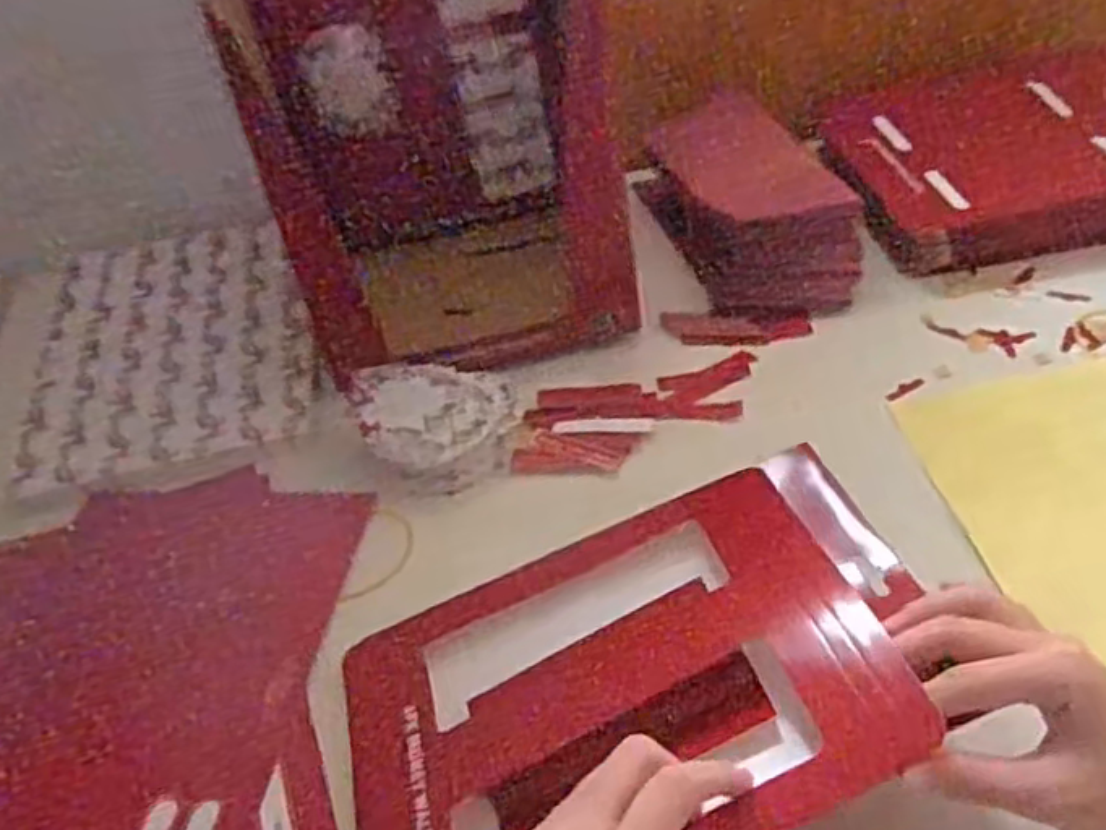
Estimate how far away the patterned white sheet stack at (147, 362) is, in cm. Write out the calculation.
Edges: (19, 427), (320, 366)
True span: about 20.9 cm
Span in the image = sqrt((320 - 19)^2 + (427 - 366)^2) = 307 px
Focal length: about 970 px
Depth = focal length * true span / span in the image = 970 * 20.9 / 307 = 66.0 cm
